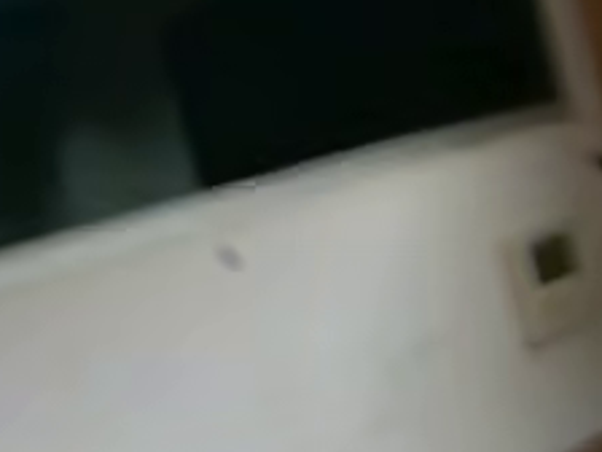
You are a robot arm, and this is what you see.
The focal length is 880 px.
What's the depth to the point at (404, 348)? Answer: 88.8cm.
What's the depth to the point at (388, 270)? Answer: 88.9cm.
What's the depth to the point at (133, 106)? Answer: 77.9cm.
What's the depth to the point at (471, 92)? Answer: 103.1cm.
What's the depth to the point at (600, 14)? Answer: 110.6cm.
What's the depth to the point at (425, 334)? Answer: 90.7cm.
